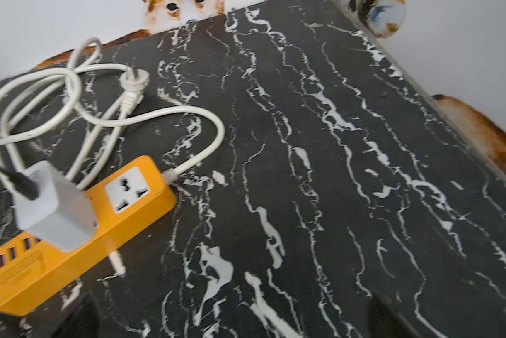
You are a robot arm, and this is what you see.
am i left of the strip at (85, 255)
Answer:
No.
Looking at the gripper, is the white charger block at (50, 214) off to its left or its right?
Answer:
Left.
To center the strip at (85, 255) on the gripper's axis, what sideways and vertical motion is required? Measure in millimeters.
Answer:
Left 127 millimeters / down 92 millimeters.
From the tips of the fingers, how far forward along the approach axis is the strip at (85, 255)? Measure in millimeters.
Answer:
About 108 millimeters.
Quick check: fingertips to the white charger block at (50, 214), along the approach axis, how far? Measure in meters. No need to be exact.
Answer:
About 0.09 meters.
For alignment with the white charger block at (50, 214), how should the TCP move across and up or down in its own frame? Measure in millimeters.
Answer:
Left 130 millimeters / down 38 millimeters.
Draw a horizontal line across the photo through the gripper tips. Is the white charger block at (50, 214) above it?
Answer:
Yes.
